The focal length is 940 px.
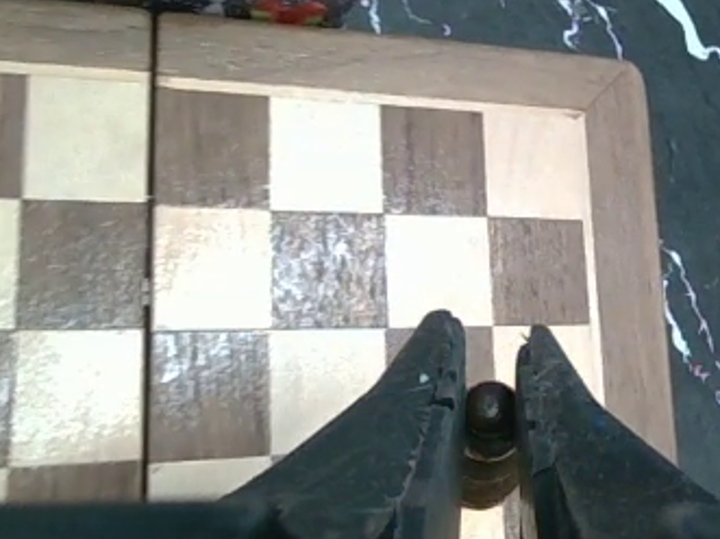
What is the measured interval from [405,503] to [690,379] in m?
0.239

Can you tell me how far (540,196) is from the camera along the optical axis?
10.44 inches

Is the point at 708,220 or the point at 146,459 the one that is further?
the point at 708,220

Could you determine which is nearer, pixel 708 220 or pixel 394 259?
pixel 394 259

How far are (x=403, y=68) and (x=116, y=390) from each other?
11.2 centimetres

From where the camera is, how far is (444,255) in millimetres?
255

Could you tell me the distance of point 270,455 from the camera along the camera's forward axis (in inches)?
9.26

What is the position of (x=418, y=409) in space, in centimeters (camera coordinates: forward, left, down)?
(10.5, -0.7, 1.5)

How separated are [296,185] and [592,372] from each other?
9.6 centimetres

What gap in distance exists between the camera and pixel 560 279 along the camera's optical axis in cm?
26.2

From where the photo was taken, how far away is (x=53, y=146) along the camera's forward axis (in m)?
0.236

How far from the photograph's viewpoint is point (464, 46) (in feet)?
0.878

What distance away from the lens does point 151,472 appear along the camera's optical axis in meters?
0.229

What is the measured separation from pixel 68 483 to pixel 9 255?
0.054m

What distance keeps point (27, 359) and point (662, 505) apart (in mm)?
181

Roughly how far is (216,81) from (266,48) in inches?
0.64

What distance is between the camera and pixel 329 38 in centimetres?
25.7

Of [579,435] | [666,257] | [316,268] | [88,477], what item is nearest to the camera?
[579,435]

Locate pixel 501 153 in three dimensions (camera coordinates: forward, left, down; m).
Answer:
(0.264, -0.041, -0.033)

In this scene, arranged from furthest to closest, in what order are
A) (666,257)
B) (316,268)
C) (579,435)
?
1. (666,257)
2. (316,268)
3. (579,435)

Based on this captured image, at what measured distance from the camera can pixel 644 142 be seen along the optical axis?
0.911ft

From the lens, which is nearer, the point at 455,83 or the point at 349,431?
the point at 349,431

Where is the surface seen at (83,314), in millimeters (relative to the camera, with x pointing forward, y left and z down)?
(232, 63, 10)
